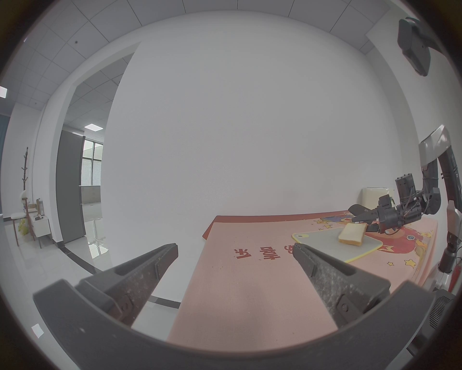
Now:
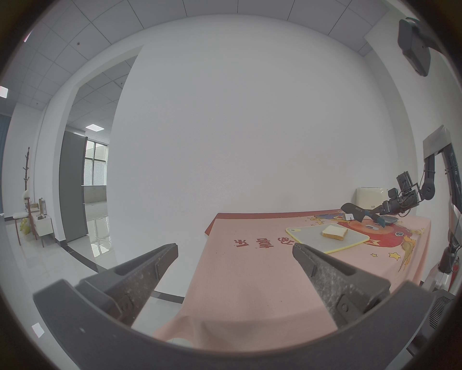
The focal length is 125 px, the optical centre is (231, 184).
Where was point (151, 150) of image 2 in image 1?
[146, 148]
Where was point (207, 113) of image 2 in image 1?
[206, 109]
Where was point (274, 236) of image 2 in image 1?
[280, 243]
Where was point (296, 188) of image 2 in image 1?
[301, 188]
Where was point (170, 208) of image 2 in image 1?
[165, 209]
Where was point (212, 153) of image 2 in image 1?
[210, 151]
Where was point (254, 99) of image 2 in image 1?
[255, 94]
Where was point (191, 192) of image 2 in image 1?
[188, 193]
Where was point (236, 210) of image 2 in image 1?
[236, 212]
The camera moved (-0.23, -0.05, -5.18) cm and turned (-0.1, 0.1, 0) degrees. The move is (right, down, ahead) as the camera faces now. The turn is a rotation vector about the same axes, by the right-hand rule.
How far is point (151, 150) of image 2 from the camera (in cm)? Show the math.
Same point in image 1: (146, 148)
Lens distortion: too large to triangulate
Estimated depth ≈ 68.0 cm
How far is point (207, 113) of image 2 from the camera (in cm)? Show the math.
Same point in image 1: (206, 109)
Lens distortion: too large to triangulate
Estimated depth ≈ 68.3 cm
